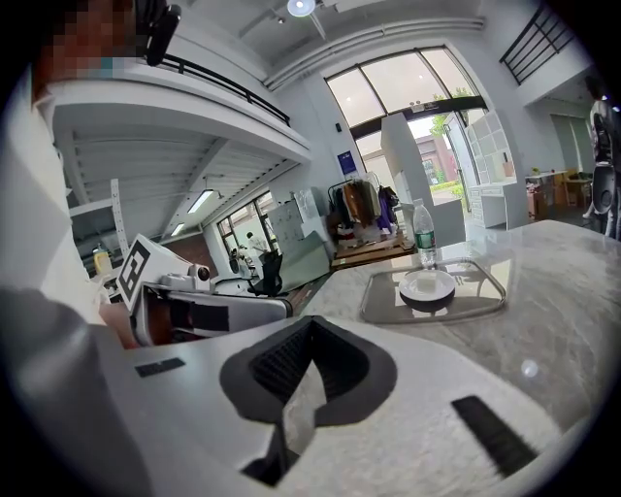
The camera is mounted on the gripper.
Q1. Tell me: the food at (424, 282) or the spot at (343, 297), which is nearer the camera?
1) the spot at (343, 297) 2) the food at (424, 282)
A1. 2) the food at (424, 282)

